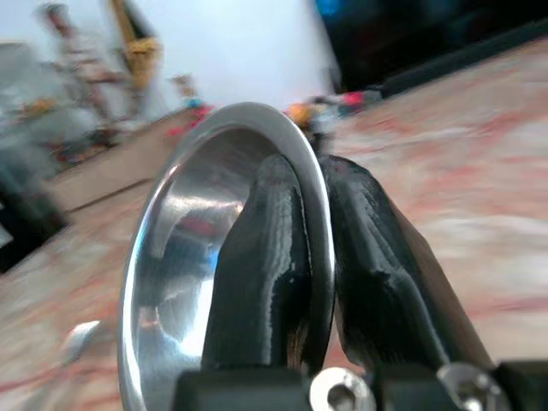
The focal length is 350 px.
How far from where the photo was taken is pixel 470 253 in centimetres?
34.2

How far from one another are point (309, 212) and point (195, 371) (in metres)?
0.037

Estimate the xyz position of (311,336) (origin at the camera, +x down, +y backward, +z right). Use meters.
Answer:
(0.028, -0.070, 0.008)

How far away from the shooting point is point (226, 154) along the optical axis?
15.0 centimetres

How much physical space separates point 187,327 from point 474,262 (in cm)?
29.0

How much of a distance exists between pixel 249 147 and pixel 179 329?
90 mm

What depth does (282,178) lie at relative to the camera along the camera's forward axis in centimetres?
8.1

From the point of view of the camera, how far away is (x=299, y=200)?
76mm

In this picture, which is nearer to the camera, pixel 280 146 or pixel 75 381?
pixel 280 146

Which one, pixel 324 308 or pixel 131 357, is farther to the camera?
pixel 131 357

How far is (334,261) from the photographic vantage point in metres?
0.068

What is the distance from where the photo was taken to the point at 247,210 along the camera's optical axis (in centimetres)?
7.5

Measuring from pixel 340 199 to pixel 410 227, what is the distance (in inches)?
0.59

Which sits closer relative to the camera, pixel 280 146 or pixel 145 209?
pixel 280 146

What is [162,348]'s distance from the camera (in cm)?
15.1

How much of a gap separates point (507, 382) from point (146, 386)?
0.130 m

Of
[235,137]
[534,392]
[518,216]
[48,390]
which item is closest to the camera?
[534,392]

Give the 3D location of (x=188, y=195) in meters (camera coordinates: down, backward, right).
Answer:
(-0.002, -0.170, -0.041)

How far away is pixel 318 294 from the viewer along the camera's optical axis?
0.069 meters

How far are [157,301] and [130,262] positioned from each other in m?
0.024

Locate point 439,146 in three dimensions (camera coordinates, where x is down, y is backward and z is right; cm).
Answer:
(-9.0, -59.3, 29.1)

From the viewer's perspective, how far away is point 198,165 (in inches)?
6.38

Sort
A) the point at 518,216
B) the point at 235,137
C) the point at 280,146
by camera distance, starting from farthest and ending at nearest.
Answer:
the point at 518,216 → the point at 235,137 → the point at 280,146
